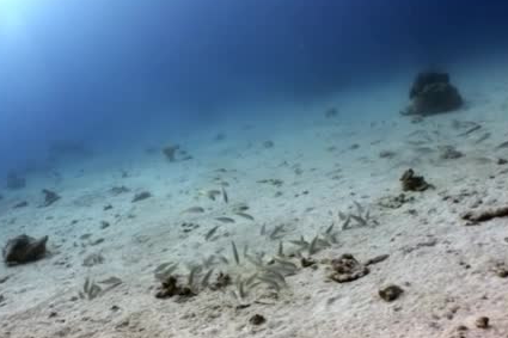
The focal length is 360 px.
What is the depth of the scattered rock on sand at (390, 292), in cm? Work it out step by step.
Edge pixels: (377, 292), (403, 292)
Actual size ≈ 32.5 cm
Apparent size = 403 - 377 = 26 px
Depth = focal length · actual size / apparent size = 360 · 32.5 / 26 = 450.0 cm
